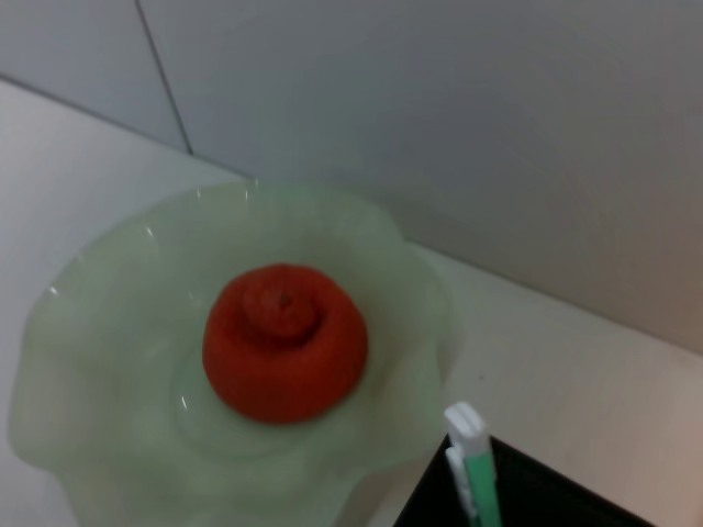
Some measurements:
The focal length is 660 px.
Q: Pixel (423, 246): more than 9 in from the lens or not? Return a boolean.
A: True
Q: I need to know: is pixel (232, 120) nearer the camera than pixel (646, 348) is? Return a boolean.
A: False
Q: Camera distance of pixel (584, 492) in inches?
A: Roughly 8.5 in.
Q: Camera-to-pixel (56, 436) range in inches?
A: Roughly 12.6 in.
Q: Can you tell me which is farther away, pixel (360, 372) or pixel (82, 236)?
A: Pixel (82, 236).
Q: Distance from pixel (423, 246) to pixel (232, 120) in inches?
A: Roughly 5.9 in.
